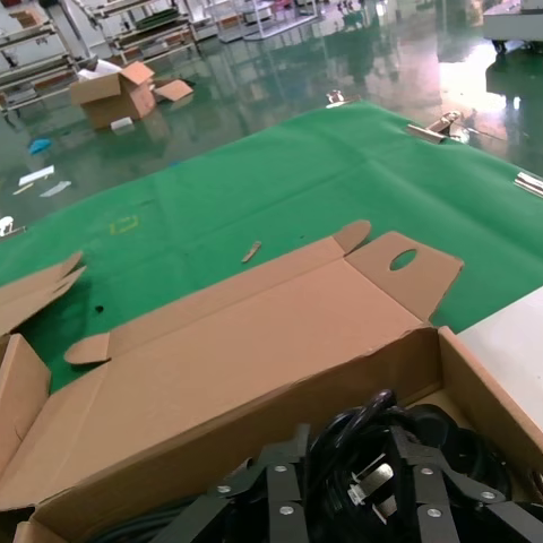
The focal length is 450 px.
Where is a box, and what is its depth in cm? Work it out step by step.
Pixel: (112, 96)
Endpoints: (84, 108), (151, 85)
Span in the image = √((151 − 84)² + (108 − 85)²) = 71 px
Physical span ≈ 61.5 cm
Distance from the camera = focal length × physical span / span in the image = 450 × 61.5 / 71 = 389.8 cm
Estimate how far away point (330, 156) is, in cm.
62.5
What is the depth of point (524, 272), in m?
0.358
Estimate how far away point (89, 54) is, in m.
6.039
